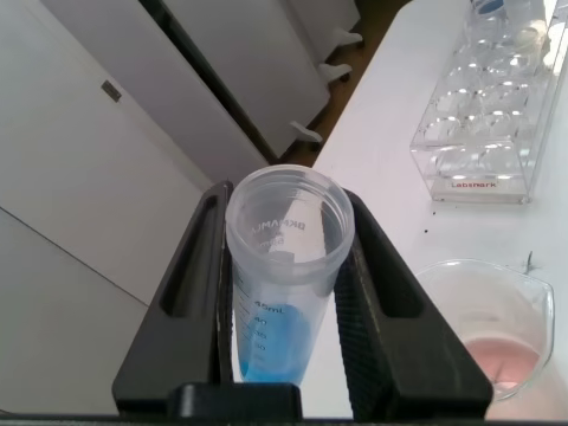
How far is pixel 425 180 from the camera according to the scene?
370mm

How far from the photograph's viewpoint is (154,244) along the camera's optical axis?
0.989 meters

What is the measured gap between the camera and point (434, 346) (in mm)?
75

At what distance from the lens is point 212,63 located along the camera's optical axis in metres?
1.458

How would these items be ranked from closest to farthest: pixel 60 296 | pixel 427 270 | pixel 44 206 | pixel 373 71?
pixel 427 270 < pixel 373 71 < pixel 44 206 < pixel 60 296

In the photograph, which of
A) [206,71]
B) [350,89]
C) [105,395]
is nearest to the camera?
[105,395]

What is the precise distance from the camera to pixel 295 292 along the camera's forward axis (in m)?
0.096

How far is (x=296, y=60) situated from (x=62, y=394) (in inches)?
59.72

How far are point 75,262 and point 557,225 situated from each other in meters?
1.003

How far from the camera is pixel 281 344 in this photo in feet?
0.374

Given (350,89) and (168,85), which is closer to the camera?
(168,85)

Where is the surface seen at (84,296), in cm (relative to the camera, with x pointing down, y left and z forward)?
(22.7, 54.0, 98.2)

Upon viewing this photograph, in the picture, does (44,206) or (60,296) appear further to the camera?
(60,296)

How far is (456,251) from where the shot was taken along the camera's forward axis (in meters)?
0.342

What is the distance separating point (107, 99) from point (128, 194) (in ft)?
0.761

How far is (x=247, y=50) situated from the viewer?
5.055 feet

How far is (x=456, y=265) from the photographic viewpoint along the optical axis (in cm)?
33.3

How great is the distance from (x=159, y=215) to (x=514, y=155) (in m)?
0.800

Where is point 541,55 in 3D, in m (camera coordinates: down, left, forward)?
(-0.143, -0.231, 0.370)

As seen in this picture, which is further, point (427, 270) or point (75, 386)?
point (75, 386)

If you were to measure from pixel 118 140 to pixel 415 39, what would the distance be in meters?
0.603

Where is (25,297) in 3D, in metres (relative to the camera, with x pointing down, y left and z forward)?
(0.210, 0.640, 0.878)

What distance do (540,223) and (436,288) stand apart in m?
0.094
